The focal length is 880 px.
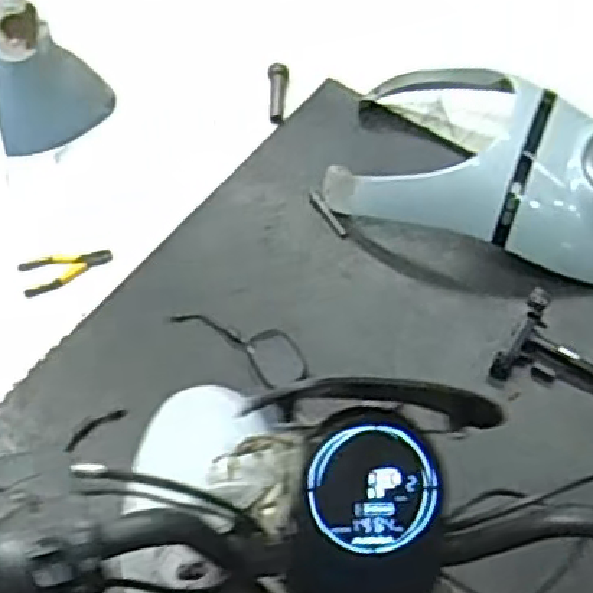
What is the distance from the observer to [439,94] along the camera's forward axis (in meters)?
1.937

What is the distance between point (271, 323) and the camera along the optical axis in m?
1.757

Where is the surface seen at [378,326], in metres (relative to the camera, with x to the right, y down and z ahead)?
(0.169, 0.062, 1.787)

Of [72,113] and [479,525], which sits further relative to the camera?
[72,113]

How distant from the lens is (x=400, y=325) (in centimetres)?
177.5

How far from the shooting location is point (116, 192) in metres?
1.933

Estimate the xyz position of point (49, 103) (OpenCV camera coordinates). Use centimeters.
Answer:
(-53.0, -41.5, 192.2)

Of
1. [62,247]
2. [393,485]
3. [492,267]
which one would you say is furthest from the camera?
[62,247]

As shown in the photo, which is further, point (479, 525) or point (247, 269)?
point (247, 269)

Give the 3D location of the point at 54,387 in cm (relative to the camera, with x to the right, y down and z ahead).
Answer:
(-47.2, 17.8, 171.7)

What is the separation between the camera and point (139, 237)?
1.872 m

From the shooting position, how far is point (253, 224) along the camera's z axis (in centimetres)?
185.0

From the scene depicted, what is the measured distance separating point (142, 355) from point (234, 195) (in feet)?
1.347

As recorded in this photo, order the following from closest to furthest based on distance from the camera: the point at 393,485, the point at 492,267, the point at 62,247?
the point at 393,485 → the point at 492,267 → the point at 62,247

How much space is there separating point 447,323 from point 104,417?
0.694 meters

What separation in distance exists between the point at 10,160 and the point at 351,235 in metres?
0.795

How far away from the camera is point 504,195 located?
64.50 inches

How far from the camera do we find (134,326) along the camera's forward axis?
1.764 metres

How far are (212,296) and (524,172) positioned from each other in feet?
2.139

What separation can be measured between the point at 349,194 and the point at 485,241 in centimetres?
31.5

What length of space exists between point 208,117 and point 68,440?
82.9cm

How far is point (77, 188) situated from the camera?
1.946 m
